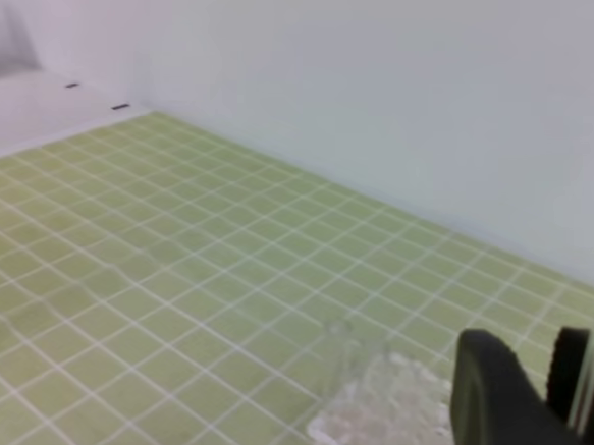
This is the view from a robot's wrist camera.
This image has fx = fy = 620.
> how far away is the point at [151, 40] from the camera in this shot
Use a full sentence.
Seen from the camera, the point at [151, 40] lies at a depth of 1.010 m.
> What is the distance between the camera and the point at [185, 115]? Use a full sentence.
The point at [185, 115] lies at roughly 1.025 m from the camera.
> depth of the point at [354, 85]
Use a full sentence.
Looking through the camera, the point at [354, 85] is about 0.794 m away.
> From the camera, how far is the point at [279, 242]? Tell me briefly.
The scene depth at the point at [279, 242] is 0.720 m.
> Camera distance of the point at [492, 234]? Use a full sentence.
In this image, the depth of the point at [492, 234] is roughly 0.752 m.
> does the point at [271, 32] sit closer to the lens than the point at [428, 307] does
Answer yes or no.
No
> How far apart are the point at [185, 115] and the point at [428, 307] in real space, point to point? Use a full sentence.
The segment joining the point at [185, 115] and the point at [428, 307] has a length of 0.568 m.
